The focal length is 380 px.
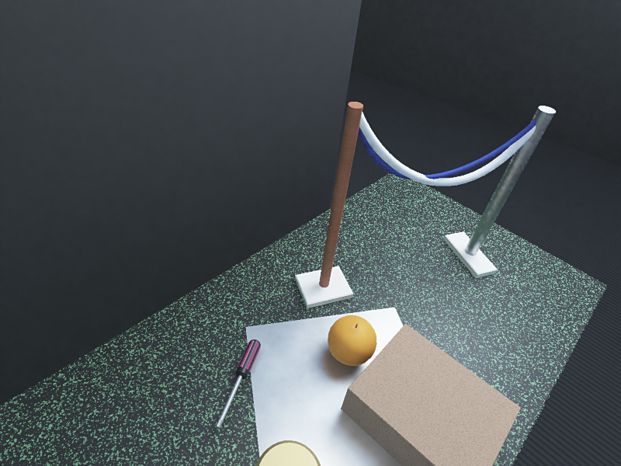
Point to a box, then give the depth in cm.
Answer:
[428, 406], 51.1 cm

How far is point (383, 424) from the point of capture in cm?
49.7

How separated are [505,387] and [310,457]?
371 millimetres

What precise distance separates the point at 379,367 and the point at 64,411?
1.449ft

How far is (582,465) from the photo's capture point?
1368 mm

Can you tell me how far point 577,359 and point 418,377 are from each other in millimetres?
1578

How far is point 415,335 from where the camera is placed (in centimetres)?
58.9

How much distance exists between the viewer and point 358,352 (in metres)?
0.573

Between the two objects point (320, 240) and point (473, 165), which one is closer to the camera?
point (473, 165)

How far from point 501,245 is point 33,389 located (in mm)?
906

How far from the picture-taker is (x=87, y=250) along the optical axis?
754 mm

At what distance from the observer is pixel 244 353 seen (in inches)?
23.56

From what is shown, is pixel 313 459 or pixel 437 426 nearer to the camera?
pixel 313 459

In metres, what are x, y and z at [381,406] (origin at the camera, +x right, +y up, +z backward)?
(0.094, -0.229, -0.505)

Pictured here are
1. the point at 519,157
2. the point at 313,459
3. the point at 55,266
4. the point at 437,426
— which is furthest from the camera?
the point at 55,266

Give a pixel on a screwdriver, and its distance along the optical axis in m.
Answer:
(241, 373), 0.573 m

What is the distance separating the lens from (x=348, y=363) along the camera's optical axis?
1.923 ft

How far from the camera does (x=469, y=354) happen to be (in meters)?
0.652

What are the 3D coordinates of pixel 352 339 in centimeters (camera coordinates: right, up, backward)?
(6.2, -15.9, -57.5)
